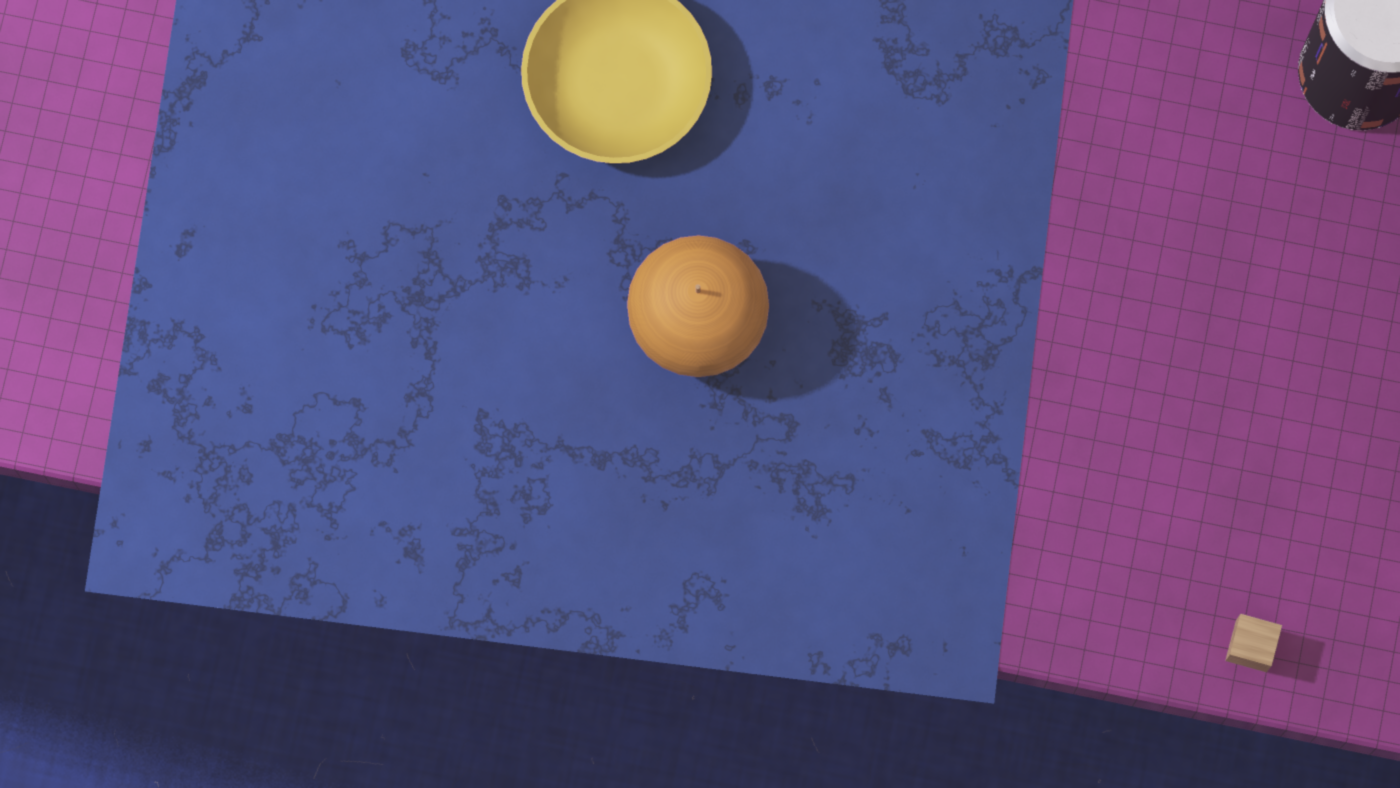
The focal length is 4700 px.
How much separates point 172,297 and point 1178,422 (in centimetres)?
54.0

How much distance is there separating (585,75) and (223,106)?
7.70 inches

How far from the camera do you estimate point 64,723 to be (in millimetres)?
3201

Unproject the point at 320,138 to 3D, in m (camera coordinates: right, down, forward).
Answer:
(-0.204, -0.137, 2.525)

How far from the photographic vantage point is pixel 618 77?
8.292ft

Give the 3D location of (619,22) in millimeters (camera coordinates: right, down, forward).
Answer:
(-43, -200, 2532)

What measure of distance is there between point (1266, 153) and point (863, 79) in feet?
0.72

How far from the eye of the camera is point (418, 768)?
3194 mm

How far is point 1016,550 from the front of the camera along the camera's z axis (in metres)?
2.48

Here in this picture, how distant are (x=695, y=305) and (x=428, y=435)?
16.7 cm

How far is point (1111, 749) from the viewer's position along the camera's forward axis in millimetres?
3196

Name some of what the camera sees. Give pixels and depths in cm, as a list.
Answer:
- block [1253, 643]: 244.5 cm

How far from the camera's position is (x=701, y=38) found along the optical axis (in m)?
2.51

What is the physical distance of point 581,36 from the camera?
2.53 metres

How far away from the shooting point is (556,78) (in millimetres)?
2525
